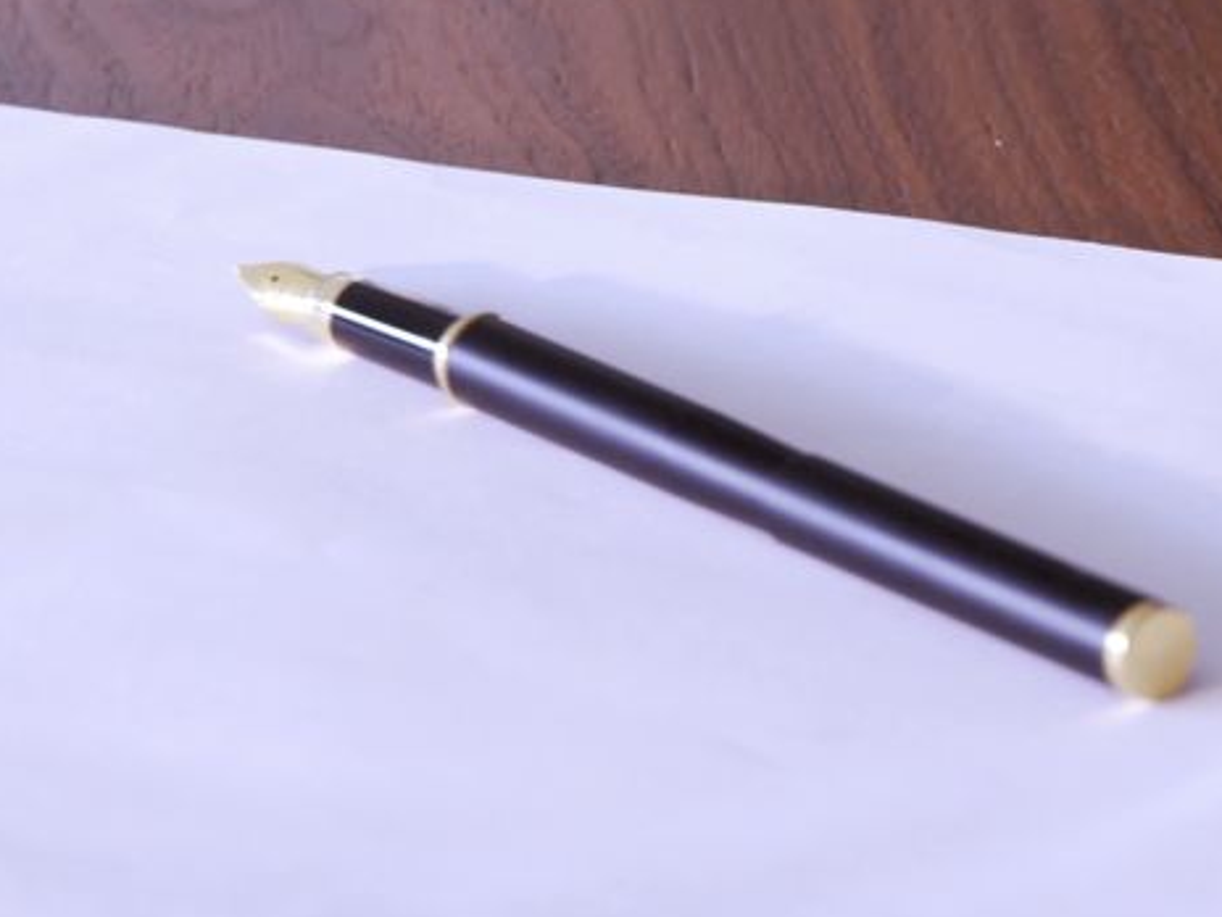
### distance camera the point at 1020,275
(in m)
Maybe 0.545 meters.

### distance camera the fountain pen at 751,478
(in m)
Maybe 0.492 meters.

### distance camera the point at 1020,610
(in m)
Maybe 0.468 meters.

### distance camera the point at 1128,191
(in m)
Maybe 0.575 meters.

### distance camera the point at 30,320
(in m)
Maybe 0.543 meters.

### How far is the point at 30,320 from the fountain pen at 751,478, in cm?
Around 10.2 centimeters.

